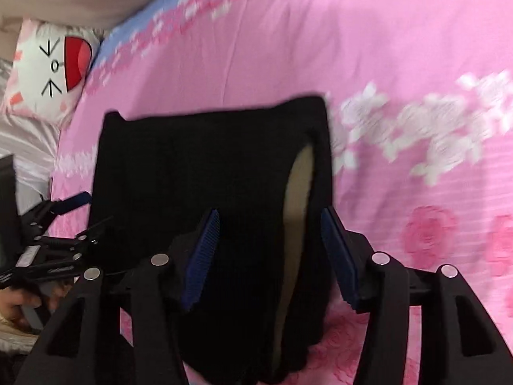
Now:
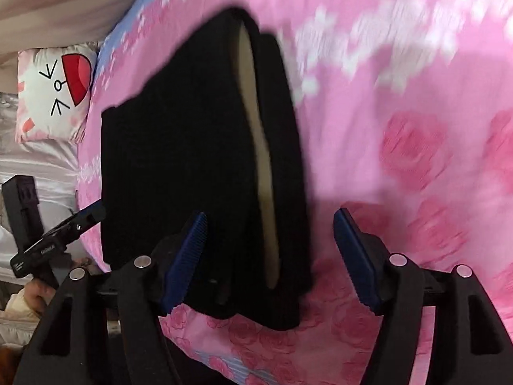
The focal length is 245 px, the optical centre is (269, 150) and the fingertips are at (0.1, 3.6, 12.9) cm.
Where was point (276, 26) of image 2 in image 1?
[323, 88]
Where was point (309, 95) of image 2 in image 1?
[348, 168]
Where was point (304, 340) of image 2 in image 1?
[305, 379]
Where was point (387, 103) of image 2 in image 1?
[417, 193]
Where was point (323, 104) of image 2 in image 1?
[360, 179]
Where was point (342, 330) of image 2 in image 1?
[342, 372]
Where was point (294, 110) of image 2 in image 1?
[333, 176]
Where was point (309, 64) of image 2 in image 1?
[352, 137]
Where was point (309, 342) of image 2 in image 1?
[309, 381]
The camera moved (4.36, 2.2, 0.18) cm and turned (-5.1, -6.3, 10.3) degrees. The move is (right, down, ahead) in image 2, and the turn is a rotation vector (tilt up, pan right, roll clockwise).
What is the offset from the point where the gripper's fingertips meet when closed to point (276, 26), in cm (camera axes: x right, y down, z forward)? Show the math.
Same point in image 1: (323, 88)
Lens distortion: large, but it mostly cancels out here
Corrected for the turn = (323, 88) rotated by (5.1, 6.3, -10.3) degrees = (339, 50)
Disparity in x = 339 - 276 = 63 px
Pixels from centre = 339 - 269 = 70 px
Depth = (focal length × move right - pixels from centre × move ahead) / disparity = (245 × 4.36 - 70 × 0.18) / 63 = (1068.2 - 12.6) / 63 = 1055.6 / 63 = 16.8 cm
Right of the camera ≈ 0.5 cm
Down from the camera ≈ -9.3 cm
Offset = (right, down, depth) - fingertips = (0.5, -9.3, 16.8) - (0.1, 3.6, 12.9) = (0.4, -12.9, 3.9) cm
Would closing now pinch that exact spot? no
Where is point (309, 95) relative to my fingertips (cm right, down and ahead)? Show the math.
Same point in image 1: (348, 168)
Lens distortion: small
Corrected for the turn = (348, 168) rotated by (5.1, 6.3, -10.3) degrees = (379, 129)
Disparity in x = 379 - 309 = 70 px
Pixels from centre = 379 - 269 = 110 px
Depth = (focal length × move right - pixels from centre × move ahead) / disparity = (245 × 4.36 - 110 × 0.18) / 70 = (1068.2 - 19.8) / 70 = 1048.4 / 70 = 15.0 cm
Right of the camera ≈ 2.6 cm
Down from the camera ≈ -3.4 cm
Offset = (right, down, depth) - fingertips = (2.6, -3.4, 15.0) - (0.1, 3.6, 12.9) = (2.5, -7.0, 2.1) cm
Would closing now pinch that exact spot? no
